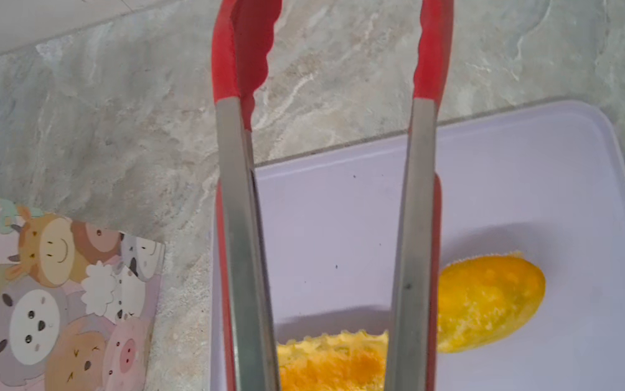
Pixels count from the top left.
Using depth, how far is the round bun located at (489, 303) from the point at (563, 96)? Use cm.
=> about 20.1 cm
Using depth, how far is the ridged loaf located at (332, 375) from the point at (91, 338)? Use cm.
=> about 21.1 cm
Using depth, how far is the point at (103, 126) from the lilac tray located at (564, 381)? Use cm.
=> about 58.0 cm
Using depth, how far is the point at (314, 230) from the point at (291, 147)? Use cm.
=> about 9.4 cm
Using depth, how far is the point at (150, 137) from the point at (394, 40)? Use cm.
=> about 31.4 cm
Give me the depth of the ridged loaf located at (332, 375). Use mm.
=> about 327 mm
